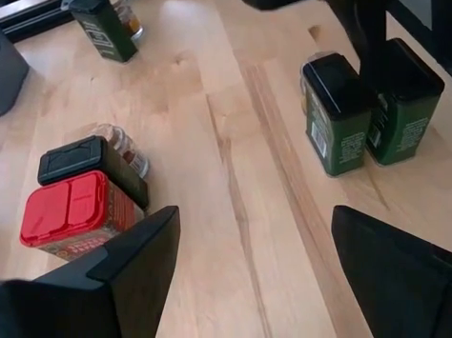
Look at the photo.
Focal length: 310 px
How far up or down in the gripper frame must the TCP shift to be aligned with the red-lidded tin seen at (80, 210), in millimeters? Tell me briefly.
It's 43 mm down in the gripper's frame.
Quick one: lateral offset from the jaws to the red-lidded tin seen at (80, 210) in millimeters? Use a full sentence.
Measured left/right from the fingertips, the red-lidded tin seen at (80, 210) sits 110 mm left.
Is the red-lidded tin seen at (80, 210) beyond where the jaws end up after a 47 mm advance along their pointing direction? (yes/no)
yes
